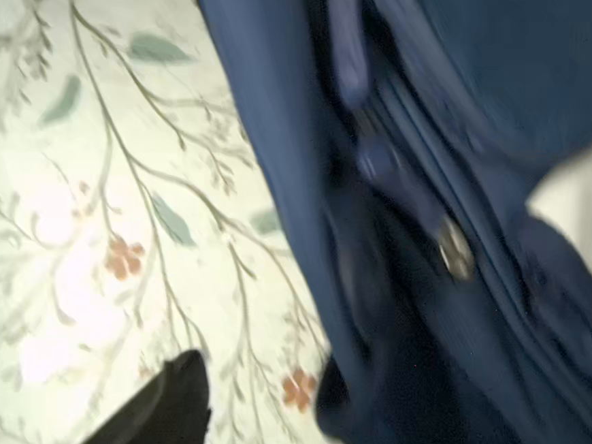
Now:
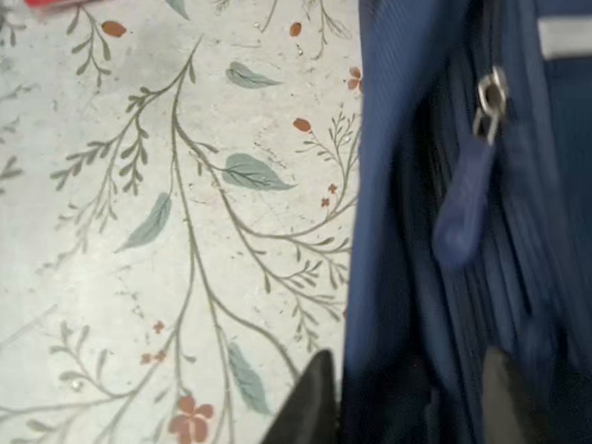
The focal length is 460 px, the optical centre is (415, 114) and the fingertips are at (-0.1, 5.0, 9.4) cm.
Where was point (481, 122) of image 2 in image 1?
out of view
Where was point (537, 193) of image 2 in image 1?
[401, 18]
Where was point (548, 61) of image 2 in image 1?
out of view
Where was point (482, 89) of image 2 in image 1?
out of view
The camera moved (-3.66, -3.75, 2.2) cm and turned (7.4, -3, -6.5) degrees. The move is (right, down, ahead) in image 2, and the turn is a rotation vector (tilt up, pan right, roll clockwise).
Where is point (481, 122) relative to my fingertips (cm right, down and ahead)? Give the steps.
In image 1: out of view, so can't triangulate
Depth by eye ~ 14.5 cm
Right of the camera = (x - centre x) * depth / focal length = (481 - 415) * 14.5 / 460 = 2.1 cm
Down from the camera = (y - centre y) * depth / focal length = (122 - 114) * 14.5 / 460 = 0.3 cm
Offset = (right, down, depth) - fingertips = (2.1, 0.3, 14.5) - (-0.1, 5.0, 9.4) = (2.2, -4.7, 5.1) cm
Would the fingertips close on that exact spot? no
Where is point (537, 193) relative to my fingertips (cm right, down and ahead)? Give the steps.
In image 1: (401, 18)
Lens distortion: small, but non-square pixels can throw off triangulation
Depth by eye ~ 13.9 cm
Right of the camera ~ 3.7 cm
Down from the camera ~ 2.2 cm
Offset = (right, down, depth) - fingertips = (3.7, 2.2, 13.9) - (-0.1, 5.0, 9.4) = (3.8, -2.8, 4.5) cm
Would the fingertips close on that exact spot? no
